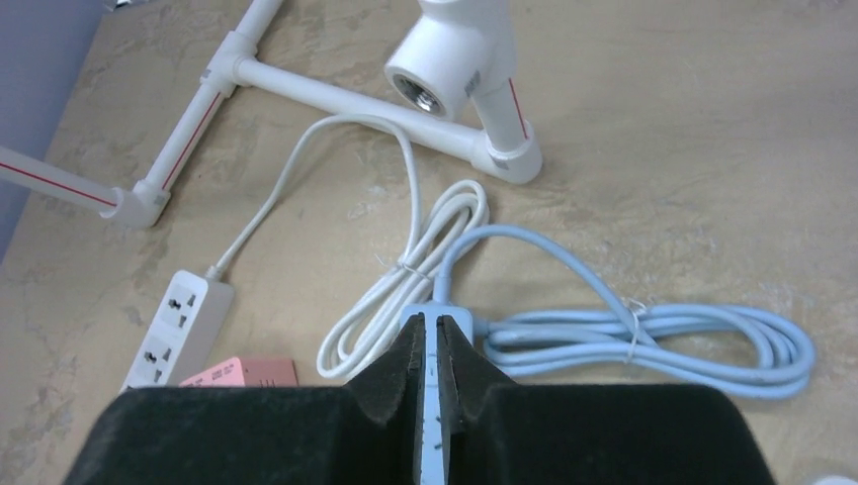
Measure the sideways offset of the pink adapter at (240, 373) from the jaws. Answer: left by 13.5 centimeters
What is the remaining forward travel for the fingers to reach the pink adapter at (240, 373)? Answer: 6.3 centimeters
